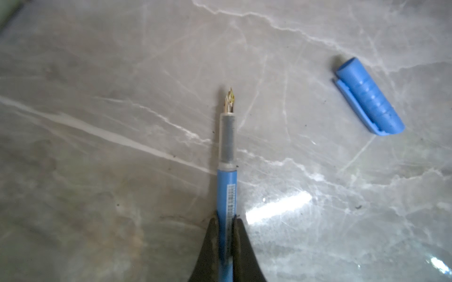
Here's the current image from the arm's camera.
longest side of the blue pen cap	5.6 centimetres
